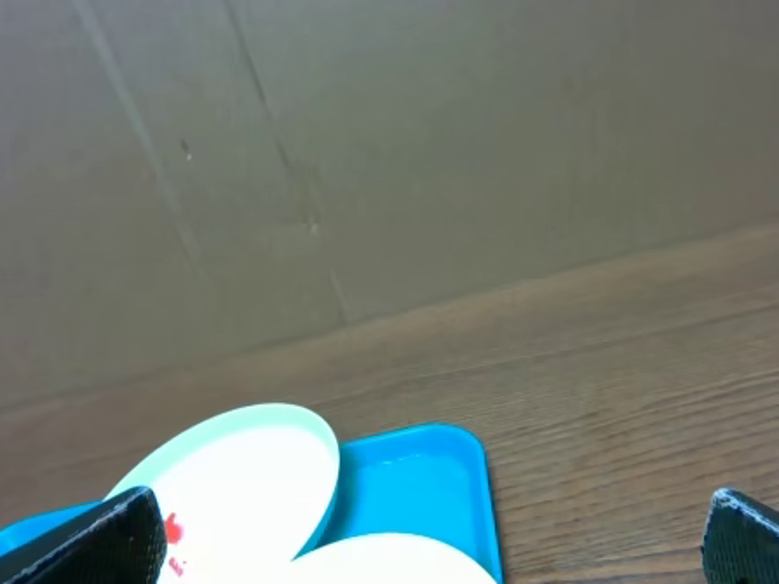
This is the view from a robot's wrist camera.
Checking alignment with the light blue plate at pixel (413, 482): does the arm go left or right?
Left.
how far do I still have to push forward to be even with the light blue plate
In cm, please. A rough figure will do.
Approx. 23 cm.
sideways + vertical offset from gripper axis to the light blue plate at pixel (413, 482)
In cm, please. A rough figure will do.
Left 1 cm, down 19 cm.
